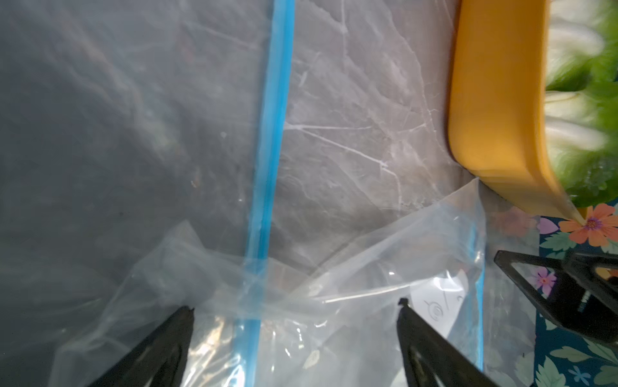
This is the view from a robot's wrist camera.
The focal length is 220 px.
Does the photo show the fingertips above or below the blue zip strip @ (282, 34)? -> Below.
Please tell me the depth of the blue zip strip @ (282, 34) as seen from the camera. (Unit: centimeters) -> Roughly 12.6 cm.
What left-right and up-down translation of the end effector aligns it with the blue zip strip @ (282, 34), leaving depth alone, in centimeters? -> Left by 1.0 cm, then up by 11.0 cm.
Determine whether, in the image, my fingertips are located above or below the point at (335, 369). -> Above.
